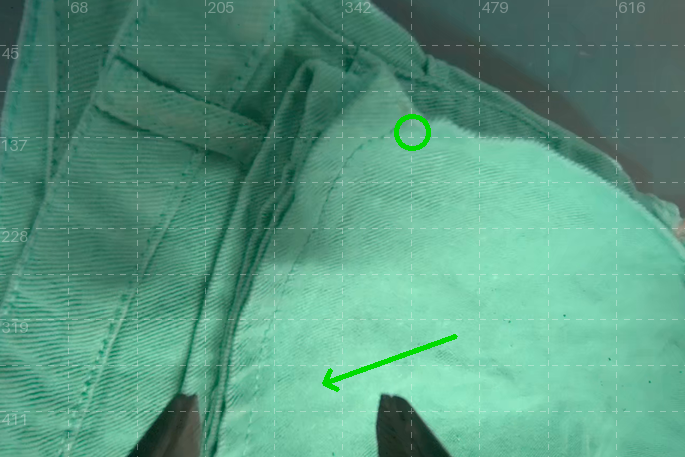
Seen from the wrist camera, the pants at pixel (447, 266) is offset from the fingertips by 65 mm right.
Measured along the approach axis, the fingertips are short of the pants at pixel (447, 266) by 63 mm.
